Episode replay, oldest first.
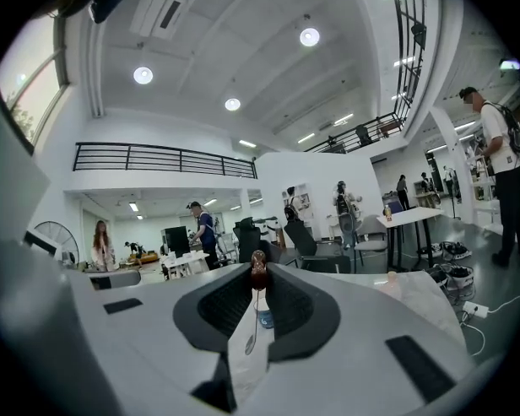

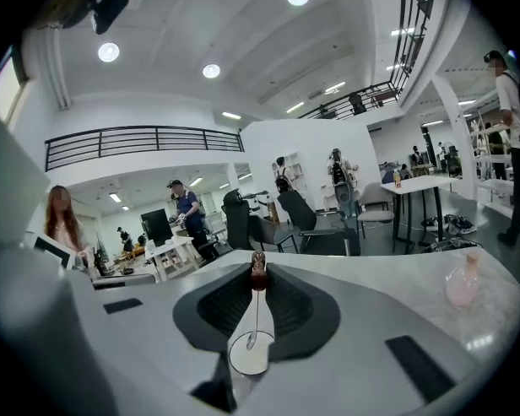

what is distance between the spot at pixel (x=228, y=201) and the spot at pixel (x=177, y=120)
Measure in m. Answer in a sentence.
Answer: In the real scene, the spot at pixel (x=228, y=201) and the spot at pixel (x=177, y=120) are separated by 3.83 meters, point to point.
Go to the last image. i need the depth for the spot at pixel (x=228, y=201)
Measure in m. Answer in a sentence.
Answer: The spot at pixel (x=228, y=201) lies at roughly 1.30 meters from the camera.
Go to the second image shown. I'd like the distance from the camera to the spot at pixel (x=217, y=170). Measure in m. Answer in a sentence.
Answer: Measured from the camera, the spot at pixel (x=217, y=170) is 4.65 meters away.
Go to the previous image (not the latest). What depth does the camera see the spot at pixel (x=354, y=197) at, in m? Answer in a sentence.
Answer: The z-distance from the camera to the spot at pixel (x=354, y=197) is 2.44 meters.
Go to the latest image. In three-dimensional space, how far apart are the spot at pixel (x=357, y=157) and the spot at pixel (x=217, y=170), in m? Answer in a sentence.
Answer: Measured point to point, the spot at pixel (x=357, y=157) and the spot at pixel (x=217, y=170) are 4.49 meters apart.
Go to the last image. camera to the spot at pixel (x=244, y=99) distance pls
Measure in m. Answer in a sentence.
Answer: Seen from the camera, the spot at pixel (x=244, y=99) lies at a depth of 4.77 meters.
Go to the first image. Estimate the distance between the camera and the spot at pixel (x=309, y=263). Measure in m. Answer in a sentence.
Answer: The z-distance from the camera to the spot at pixel (x=309, y=263) is 1.14 meters.
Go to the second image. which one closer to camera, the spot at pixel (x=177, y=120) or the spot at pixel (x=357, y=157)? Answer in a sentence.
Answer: Comparing how far the spot at pixel (x=177, y=120) and the spot at pixel (x=357, y=157) are from the camera, the nearer is the spot at pixel (x=357, y=157).
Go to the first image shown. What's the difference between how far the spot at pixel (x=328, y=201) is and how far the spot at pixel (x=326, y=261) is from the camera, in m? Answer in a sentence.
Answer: From the viewpoint, the spot at pixel (x=328, y=201) is farther than the spot at pixel (x=326, y=261) by approximately 2.12 meters.
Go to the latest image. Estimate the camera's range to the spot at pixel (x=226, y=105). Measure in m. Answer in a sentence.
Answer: Along the camera's viewing axis, the spot at pixel (x=226, y=105) is 4.18 meters out.
